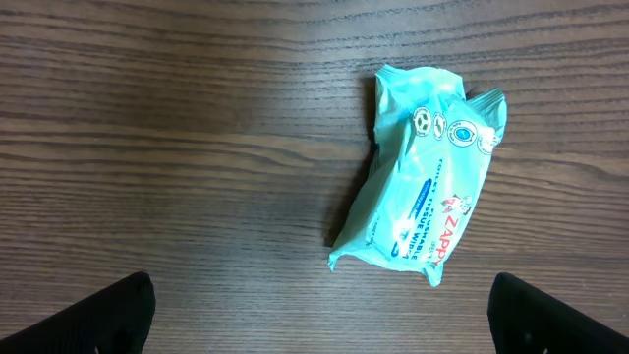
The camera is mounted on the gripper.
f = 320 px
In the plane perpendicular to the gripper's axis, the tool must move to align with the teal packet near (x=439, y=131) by 6cm to the right and 2cm up.
